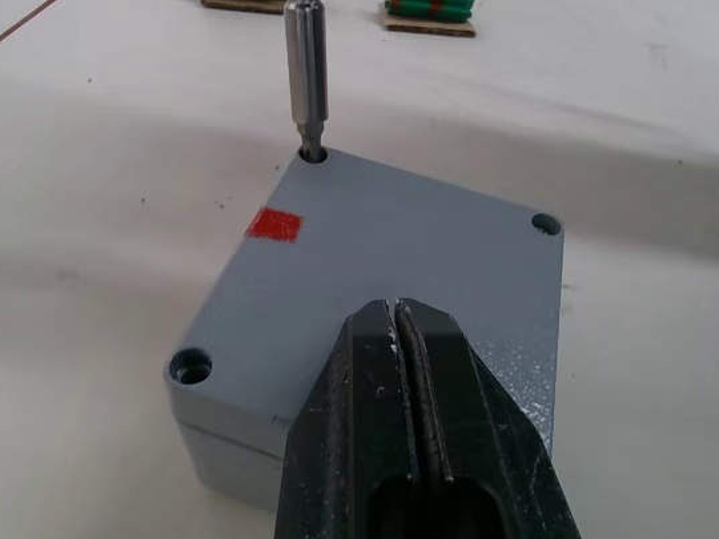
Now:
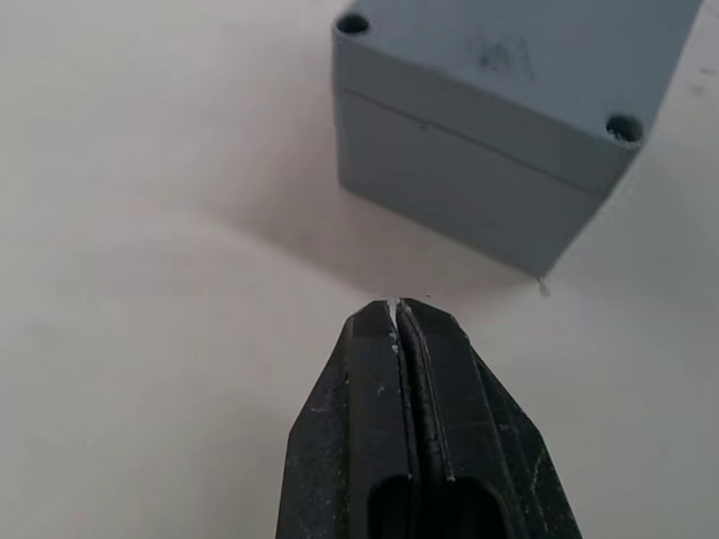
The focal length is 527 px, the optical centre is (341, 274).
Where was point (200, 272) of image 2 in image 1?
out of view
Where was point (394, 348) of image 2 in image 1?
on the gripper
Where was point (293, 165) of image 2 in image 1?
[140, 459]
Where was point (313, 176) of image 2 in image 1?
[166, 471]
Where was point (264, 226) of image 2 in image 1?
out of view
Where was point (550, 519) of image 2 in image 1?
on the gripper
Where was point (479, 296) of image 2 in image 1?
out of view
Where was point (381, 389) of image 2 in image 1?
on the gripper
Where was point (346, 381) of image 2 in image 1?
on the gripper
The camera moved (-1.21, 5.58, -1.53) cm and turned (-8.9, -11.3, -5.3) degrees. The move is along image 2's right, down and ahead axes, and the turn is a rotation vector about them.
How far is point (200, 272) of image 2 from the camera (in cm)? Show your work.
In image 1: out of view, so can't triangulate
Depth by eye ~ 14.7 cm
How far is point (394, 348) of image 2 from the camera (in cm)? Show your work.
In image 1: it moves with the camera, so can't triangulate
Depth by eye ~ 7.5 cm
